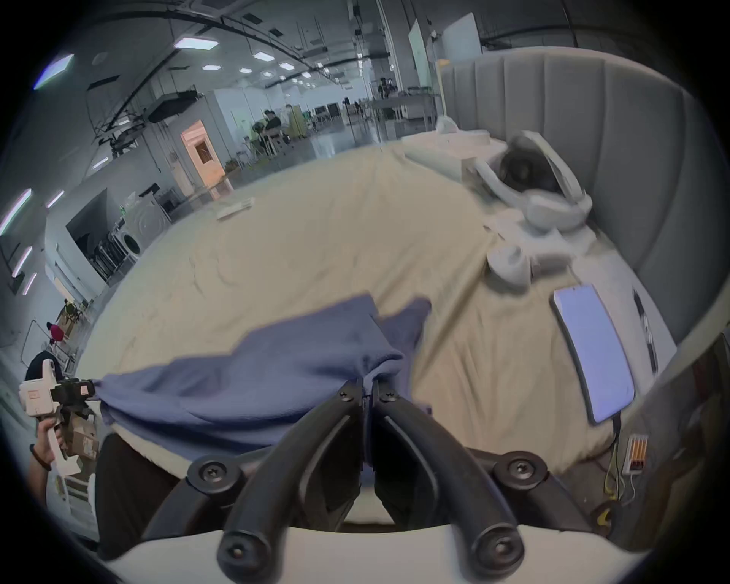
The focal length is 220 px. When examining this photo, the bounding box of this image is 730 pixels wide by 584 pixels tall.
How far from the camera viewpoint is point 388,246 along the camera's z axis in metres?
0.297

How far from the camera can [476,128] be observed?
20.61 inches

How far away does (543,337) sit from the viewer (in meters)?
0.162

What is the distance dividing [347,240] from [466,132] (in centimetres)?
47.7

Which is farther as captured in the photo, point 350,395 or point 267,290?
point 267,290

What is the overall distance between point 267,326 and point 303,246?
0.157 m

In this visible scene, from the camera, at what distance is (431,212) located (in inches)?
13.25

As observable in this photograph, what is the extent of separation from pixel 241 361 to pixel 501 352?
0.854 feet

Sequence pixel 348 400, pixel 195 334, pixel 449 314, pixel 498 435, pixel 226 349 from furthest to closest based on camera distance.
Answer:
pixel 195 334
pixel 226 349
pixel 449 314
pixel 498 435
pixel 348 400

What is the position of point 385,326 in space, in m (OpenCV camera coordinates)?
(0.020, 0.034, 0.209)

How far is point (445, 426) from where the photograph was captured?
13.9 cm

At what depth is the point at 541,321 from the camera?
0.173 m

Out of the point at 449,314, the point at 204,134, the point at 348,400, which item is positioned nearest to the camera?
the point at 348,400

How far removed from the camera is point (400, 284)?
246 millimetres

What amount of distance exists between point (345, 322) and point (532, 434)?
202 millimetres

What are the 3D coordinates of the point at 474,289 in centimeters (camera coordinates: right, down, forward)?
(12.1, -0.3, 21.9)

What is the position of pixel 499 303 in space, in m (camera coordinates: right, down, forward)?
(0.142, 0.012, 0.199)

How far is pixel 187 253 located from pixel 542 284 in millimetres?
808

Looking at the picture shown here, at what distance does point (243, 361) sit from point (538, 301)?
1.071ft

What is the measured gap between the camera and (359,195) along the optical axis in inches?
17.22

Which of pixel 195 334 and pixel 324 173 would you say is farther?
pixel 324 173

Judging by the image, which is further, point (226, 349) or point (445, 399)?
point (226, 349)

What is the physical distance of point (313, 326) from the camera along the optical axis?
224mm
